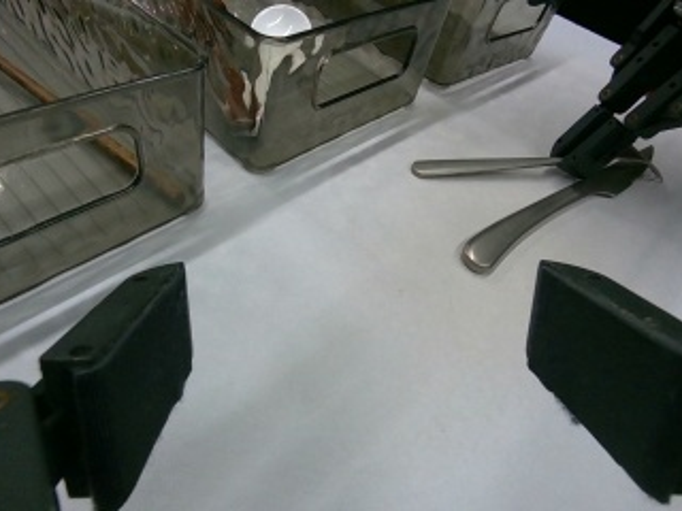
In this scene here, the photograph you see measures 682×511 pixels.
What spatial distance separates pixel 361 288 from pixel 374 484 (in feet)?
0.280

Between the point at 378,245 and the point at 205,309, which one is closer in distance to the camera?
the point at 205,309

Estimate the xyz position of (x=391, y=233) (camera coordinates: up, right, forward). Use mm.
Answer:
(12, 26, 246)

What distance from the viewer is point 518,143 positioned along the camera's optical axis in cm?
33.1

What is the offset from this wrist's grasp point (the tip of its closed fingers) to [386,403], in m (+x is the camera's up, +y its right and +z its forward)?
(-0.051, 0.013, 0.069)

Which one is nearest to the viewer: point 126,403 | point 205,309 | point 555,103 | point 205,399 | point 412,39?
point 126,403

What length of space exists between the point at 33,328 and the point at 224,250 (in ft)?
0.272

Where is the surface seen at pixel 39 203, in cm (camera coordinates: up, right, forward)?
(2.4, -13.8, 20.6)

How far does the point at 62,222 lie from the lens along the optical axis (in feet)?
0.552

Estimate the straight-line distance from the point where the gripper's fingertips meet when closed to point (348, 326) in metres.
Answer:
0.092

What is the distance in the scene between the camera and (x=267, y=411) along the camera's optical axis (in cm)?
17.1

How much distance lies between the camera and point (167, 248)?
0.208m

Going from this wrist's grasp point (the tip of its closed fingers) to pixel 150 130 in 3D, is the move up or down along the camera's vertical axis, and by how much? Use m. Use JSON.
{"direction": "up", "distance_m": 0.055}

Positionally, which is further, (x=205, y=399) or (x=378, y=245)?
(x=378, y=245)

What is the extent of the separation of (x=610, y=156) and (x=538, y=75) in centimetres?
15.2

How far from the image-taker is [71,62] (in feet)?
0.876

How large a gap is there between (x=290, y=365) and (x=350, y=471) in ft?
0.150

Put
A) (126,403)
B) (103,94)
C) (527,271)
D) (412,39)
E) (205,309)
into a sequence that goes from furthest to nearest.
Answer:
(412,39)
(527,271)
(205,309)
(103,94)
(126,403)

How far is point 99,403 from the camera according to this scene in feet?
0.204

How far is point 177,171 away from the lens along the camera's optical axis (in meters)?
0.197

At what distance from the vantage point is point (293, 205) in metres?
0.244

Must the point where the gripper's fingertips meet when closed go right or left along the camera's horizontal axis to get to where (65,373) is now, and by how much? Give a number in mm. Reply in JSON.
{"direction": "left", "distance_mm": 43}

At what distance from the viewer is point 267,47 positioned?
196mm

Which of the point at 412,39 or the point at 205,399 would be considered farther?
the point at 412,39

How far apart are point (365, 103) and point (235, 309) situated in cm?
15.6

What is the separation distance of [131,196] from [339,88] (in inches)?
7.15

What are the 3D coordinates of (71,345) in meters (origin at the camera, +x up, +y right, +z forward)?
(-0.013, -0.039, 0.065)
